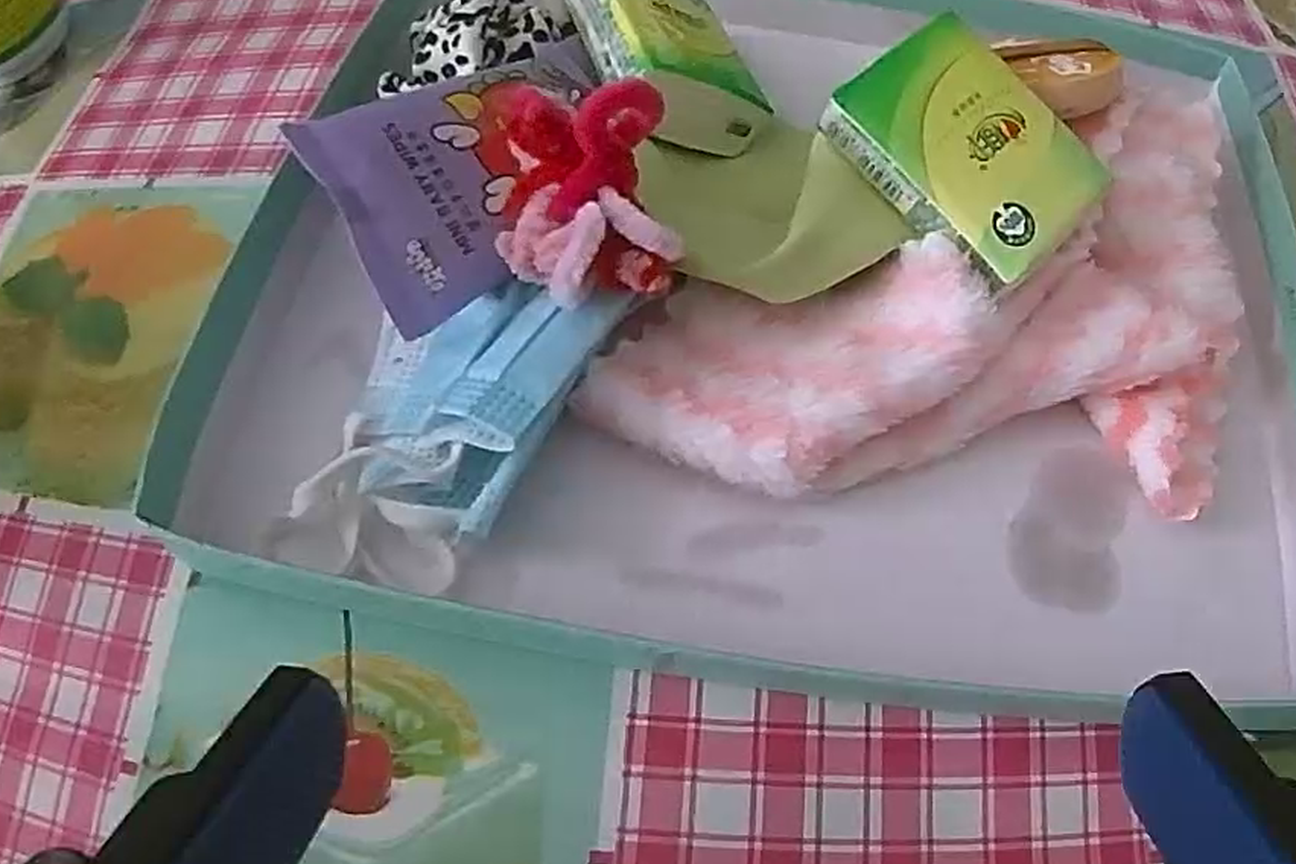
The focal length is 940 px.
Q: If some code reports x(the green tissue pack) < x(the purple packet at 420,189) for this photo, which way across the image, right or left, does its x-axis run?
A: left
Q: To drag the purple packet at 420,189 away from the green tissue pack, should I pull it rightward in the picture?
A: no
